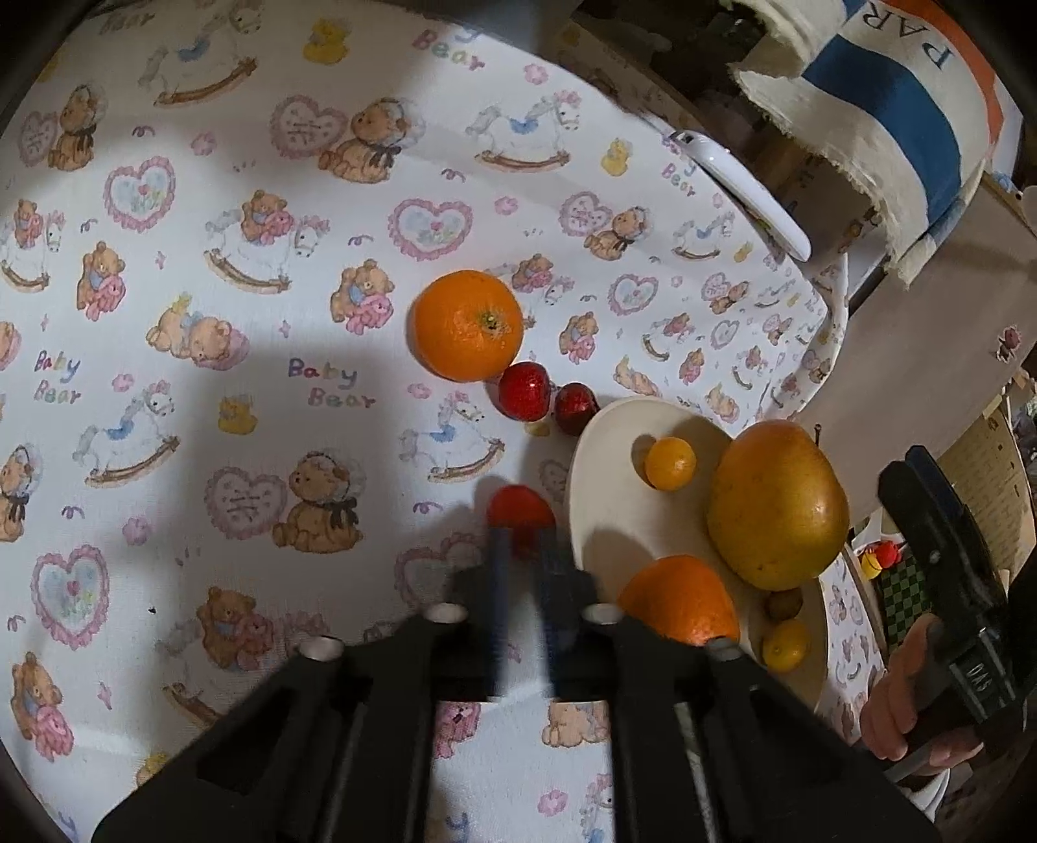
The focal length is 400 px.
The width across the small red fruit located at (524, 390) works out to 2.3 centimetres.
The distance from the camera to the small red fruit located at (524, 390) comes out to 17.3 centimetres.
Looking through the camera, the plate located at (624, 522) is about 17.0 centimetres away.
